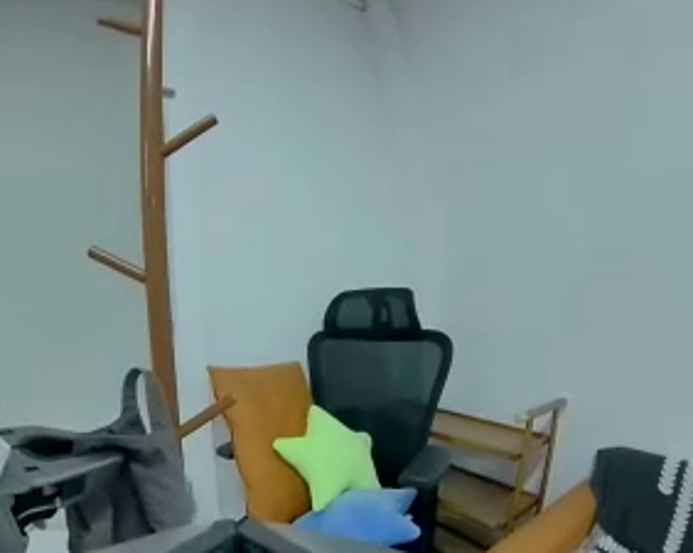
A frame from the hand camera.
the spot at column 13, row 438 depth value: 0.20m
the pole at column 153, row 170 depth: 0.47m
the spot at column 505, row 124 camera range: 1.50m
